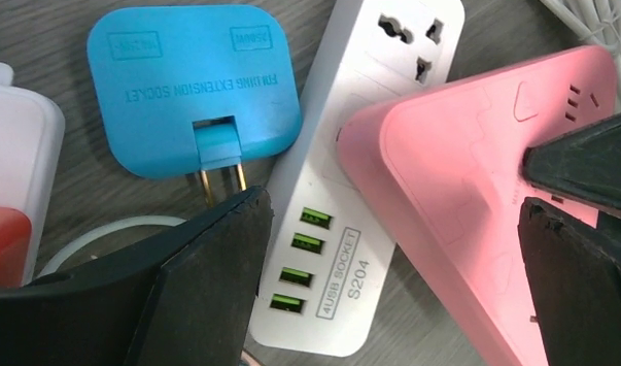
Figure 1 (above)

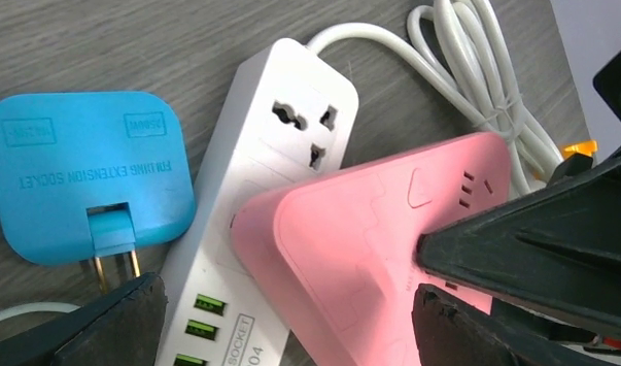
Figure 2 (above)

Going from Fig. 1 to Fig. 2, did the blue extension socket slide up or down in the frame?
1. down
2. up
1
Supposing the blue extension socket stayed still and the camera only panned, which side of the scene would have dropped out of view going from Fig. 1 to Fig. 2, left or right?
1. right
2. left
2
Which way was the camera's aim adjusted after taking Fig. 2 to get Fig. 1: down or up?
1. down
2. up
1
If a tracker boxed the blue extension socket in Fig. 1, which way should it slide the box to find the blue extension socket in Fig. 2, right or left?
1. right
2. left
2
